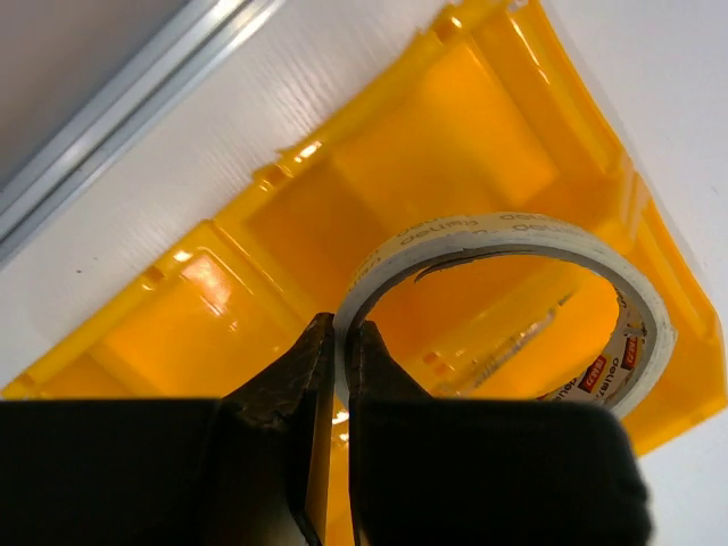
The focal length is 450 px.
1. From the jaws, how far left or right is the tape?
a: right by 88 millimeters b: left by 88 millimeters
a: right by 88 millimeters
